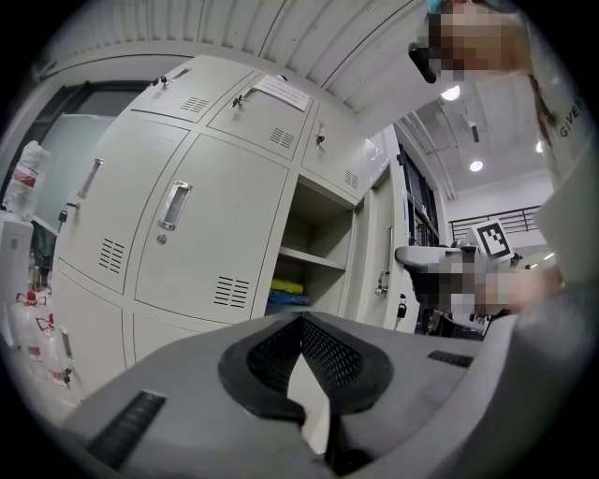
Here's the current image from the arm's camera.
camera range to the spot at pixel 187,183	25.6 centimetres
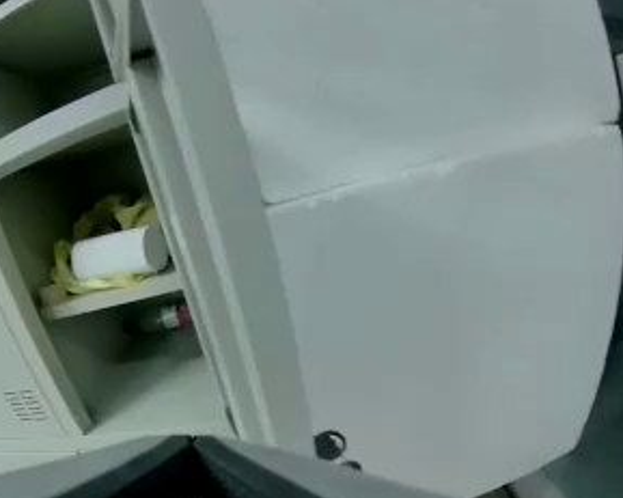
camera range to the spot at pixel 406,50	28.9 centimetres
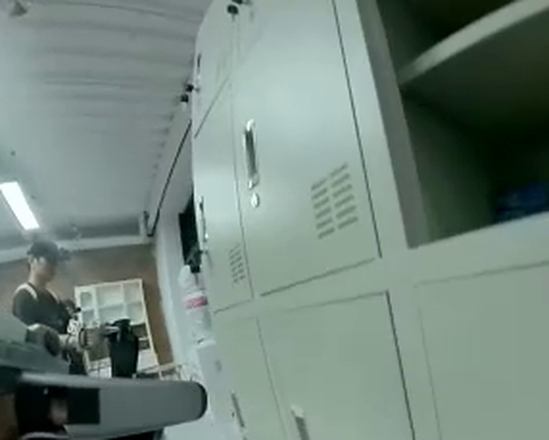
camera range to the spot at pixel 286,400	39.7 centimetres
